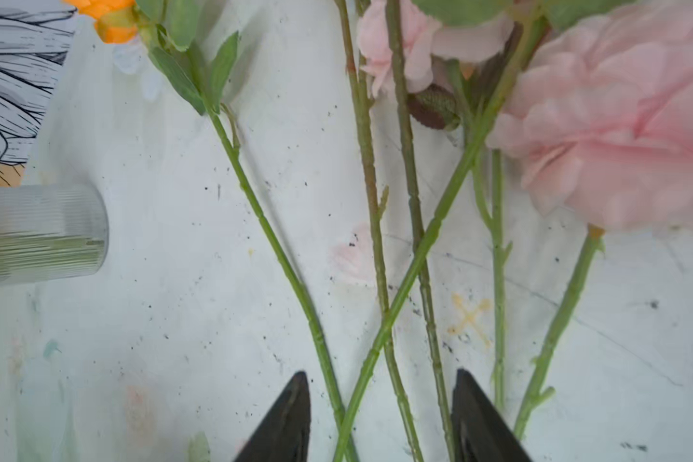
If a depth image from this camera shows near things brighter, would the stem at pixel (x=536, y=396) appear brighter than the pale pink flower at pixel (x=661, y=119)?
no

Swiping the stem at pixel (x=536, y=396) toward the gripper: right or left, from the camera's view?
left

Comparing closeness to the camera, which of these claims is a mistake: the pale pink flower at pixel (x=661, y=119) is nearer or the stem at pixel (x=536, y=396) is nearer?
the stem is nearer

